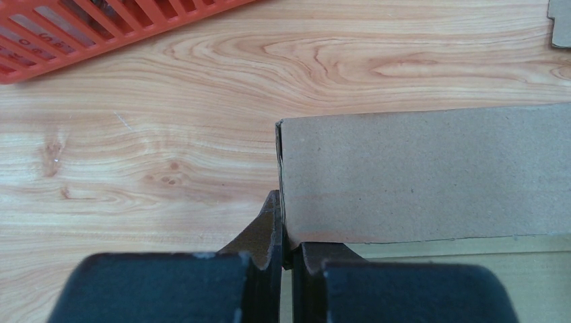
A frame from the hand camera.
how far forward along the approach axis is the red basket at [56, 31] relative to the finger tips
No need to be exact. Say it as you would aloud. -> Ninety-seven millimetres
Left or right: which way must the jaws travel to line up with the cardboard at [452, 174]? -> Right
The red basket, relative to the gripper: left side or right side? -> Left
